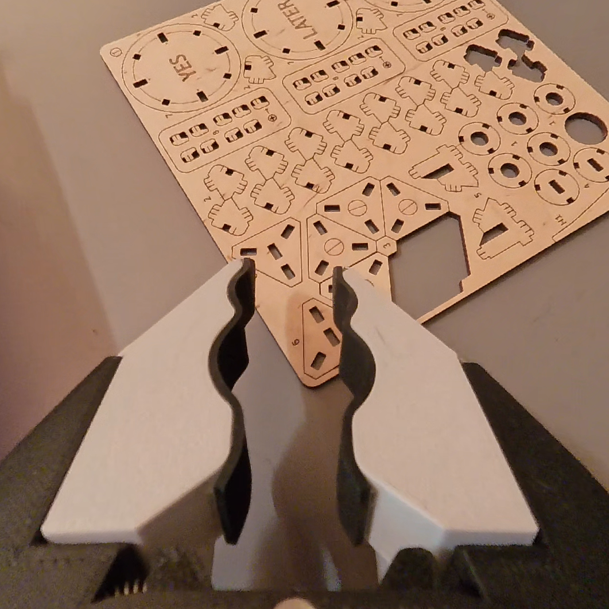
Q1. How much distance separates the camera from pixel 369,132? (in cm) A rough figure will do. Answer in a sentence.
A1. The depth of pixel 369,132 is 20 centimetres.

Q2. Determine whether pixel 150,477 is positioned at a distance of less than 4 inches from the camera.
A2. Yep

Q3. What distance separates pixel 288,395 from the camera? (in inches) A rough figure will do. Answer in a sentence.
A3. Pixel 288,395 is at a depth of 6 inches.

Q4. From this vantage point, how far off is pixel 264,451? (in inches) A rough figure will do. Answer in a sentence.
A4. Pixel 264,451 is at a depth of 6 inches.

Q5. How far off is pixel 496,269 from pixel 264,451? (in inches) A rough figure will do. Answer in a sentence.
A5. The vector from pixel 264,451 to pixel 496,269 has a length of 4 inches.

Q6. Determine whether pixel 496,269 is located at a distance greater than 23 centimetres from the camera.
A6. Nope

